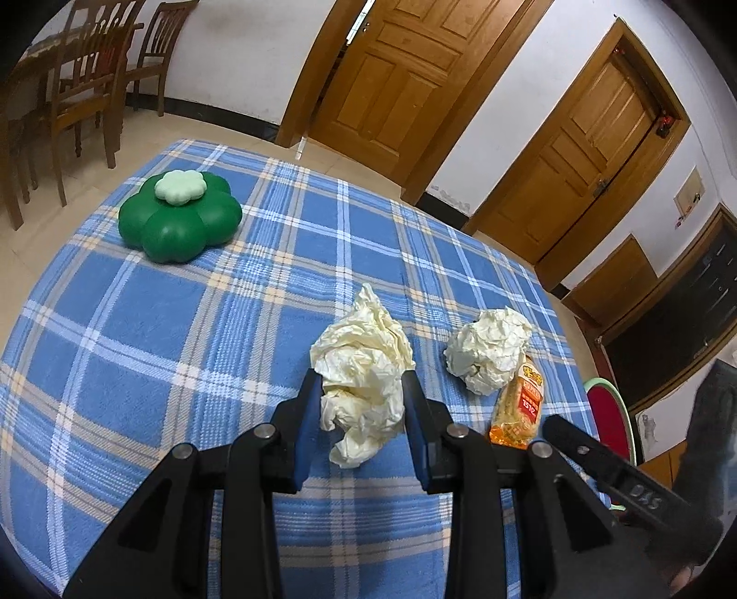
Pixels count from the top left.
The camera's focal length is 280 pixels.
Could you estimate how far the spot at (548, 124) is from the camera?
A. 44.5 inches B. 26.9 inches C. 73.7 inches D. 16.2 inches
A
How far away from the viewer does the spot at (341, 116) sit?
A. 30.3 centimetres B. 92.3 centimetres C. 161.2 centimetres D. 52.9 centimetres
C
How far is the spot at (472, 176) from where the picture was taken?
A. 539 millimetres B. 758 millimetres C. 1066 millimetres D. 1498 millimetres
D
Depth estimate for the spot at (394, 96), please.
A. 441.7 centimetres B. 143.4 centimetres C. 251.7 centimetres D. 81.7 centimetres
B
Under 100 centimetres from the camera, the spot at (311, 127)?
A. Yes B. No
B
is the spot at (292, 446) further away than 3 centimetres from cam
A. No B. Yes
B
